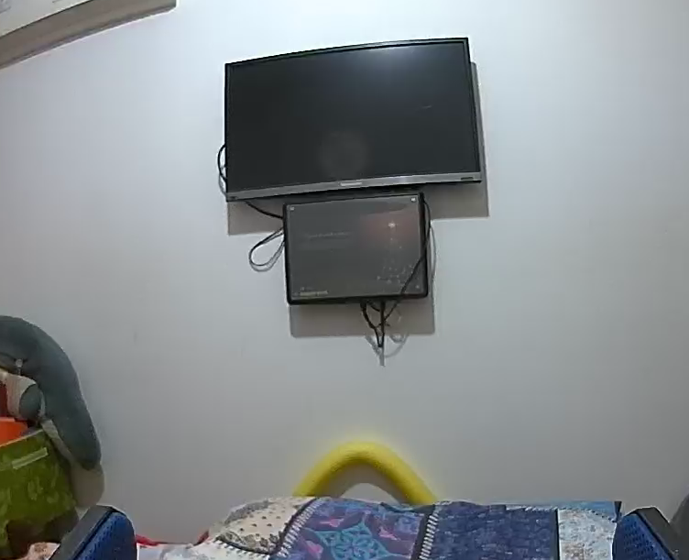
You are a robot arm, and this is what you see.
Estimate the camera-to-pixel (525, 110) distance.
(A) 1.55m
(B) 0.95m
A
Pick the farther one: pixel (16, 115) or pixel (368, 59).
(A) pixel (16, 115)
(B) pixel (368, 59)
A
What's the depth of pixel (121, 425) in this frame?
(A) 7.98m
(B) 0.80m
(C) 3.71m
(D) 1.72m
D
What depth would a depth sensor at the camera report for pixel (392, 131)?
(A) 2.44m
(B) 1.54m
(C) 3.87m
B
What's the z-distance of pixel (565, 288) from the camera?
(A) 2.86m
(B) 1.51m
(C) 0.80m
B
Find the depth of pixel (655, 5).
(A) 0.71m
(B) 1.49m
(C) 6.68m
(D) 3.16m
B
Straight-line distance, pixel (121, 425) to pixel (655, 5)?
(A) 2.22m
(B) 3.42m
A
